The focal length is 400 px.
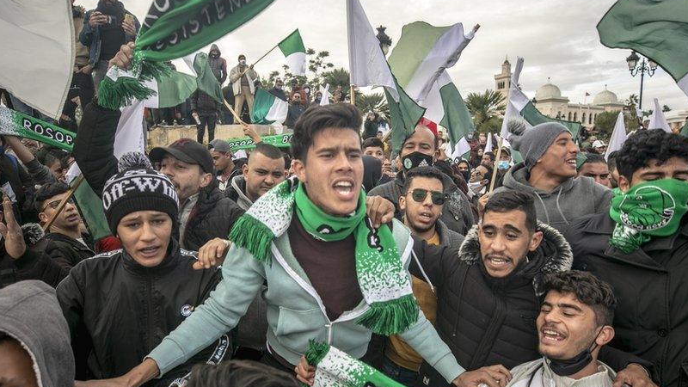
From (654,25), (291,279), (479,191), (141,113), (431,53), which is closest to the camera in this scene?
(291,279)

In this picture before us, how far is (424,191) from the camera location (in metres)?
3.40

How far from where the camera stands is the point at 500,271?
8.00 ft

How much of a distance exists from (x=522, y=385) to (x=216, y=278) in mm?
1840

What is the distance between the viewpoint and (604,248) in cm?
251

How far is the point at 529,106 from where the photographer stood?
21.4ft

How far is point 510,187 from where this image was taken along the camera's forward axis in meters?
3.81

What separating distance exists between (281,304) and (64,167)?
22.1 feet

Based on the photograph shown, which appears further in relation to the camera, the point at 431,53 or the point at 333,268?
the point at 431,53

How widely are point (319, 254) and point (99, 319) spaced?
1.20m

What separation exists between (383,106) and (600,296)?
26.4 meters

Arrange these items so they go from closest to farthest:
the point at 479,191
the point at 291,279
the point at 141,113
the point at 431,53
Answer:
the point at 291,279 < the point at 141,113 < the point at 431,53 < the point at 479,191

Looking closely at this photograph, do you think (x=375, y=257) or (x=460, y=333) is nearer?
(x=375, y=257)

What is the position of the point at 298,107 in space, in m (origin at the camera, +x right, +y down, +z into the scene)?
(-1.30, -2.49, 11.54)

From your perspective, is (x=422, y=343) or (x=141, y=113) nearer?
(x=422, y=343)

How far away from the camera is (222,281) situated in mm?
2145

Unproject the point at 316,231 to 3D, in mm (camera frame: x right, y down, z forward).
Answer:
(-143, 200, 2083)

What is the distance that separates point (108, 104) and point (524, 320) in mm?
3190

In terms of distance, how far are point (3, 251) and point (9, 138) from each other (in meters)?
2.06

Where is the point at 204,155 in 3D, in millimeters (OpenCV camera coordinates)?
(-1323, -365, 3821)

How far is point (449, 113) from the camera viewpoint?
565 cm

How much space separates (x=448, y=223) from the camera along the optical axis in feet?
13.5

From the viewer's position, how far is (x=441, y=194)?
338cm
